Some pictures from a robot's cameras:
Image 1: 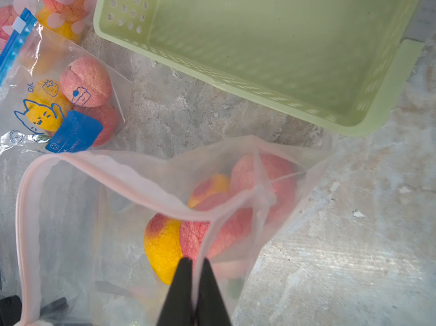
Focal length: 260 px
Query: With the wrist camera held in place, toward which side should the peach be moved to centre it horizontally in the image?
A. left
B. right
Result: B. right
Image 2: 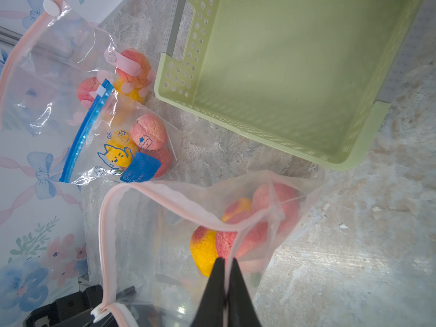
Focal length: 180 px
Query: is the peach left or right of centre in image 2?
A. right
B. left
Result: B. left
